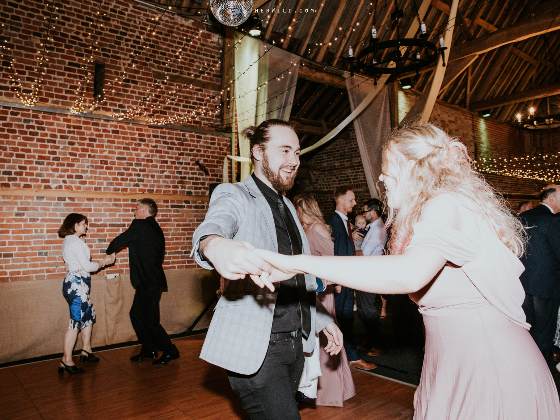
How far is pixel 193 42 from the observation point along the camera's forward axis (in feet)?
19.0

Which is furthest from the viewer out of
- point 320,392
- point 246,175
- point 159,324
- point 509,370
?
point 246,175

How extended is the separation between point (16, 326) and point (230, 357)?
4.32 m

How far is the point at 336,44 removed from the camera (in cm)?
744

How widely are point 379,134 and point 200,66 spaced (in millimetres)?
3265

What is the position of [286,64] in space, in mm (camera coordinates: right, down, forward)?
(98, -2203, 5842)

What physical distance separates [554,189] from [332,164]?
7.17 meters

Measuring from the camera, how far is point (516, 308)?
105 cm

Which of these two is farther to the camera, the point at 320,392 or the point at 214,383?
the point at 214,383

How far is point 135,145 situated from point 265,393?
4642 mm

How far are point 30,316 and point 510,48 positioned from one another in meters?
11.5

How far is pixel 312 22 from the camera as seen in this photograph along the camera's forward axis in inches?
268

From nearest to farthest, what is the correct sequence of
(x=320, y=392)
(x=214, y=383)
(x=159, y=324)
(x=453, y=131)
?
(x=320, y=392)
(x=214, y=383)
(x=159, y=324)
(x=453, y=131)

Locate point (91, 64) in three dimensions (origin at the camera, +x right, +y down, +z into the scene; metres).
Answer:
(-2.46, -1.90, 5.04)

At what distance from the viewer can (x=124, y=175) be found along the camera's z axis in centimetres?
522

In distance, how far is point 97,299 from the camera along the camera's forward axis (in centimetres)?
501

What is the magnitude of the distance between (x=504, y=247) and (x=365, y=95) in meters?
6.28

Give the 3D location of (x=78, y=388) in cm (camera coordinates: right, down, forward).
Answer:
(-192, 170, 368)

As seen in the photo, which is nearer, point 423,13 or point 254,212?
point 254,212

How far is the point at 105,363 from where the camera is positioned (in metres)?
4.42

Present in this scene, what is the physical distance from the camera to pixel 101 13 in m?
5.08

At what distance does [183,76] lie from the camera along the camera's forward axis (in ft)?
18.8

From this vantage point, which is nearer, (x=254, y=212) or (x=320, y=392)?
(x=254, y=212)
